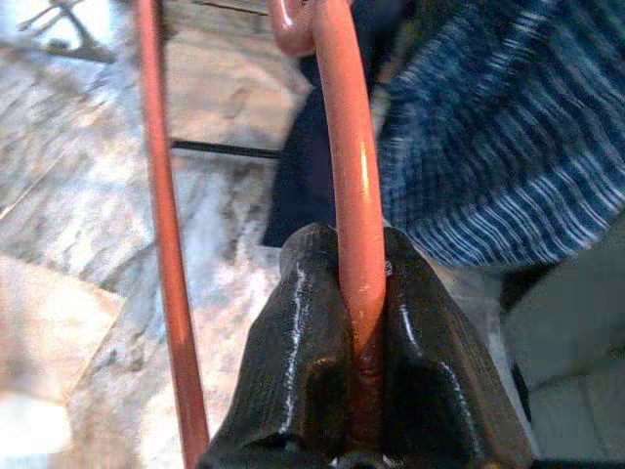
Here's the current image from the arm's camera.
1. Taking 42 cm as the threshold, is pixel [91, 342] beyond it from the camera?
yes
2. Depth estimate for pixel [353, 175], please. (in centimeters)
6.8 cm
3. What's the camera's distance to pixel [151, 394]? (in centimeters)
69.1 cm
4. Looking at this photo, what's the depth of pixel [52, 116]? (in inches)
36.9 in
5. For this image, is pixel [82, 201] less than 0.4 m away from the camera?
no
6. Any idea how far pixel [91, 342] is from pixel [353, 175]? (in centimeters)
78.9 cm
